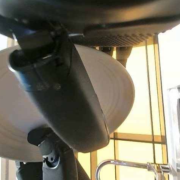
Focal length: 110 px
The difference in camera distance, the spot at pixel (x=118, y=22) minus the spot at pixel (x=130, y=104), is -4.0 inches.
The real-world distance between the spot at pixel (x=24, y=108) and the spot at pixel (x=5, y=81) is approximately 1.5 inches.
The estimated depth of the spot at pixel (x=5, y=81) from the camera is 4.3 inches.
